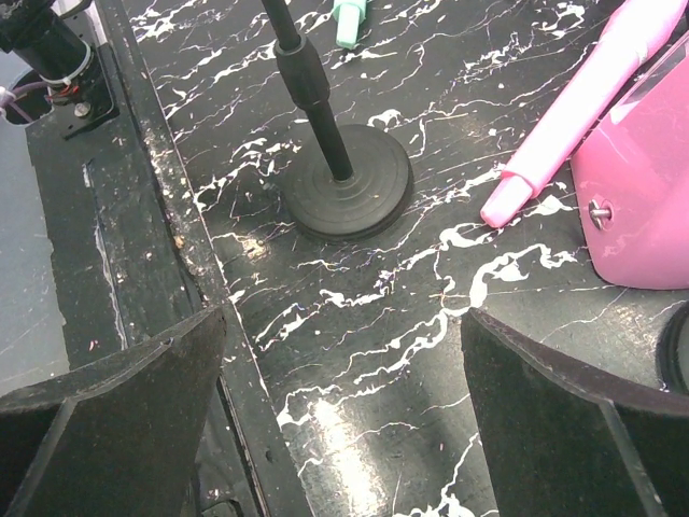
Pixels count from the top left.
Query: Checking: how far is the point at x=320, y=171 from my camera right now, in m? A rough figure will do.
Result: ~0.35 metres
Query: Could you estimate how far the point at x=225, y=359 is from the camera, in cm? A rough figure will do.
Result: ~33 centimetres
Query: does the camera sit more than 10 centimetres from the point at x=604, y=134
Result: yes
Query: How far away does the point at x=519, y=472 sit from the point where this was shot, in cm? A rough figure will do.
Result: ~10 centimetres
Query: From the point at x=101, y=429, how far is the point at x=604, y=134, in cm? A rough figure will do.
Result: ~31 centimetres
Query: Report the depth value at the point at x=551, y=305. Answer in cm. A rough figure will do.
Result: ~29 centimetres
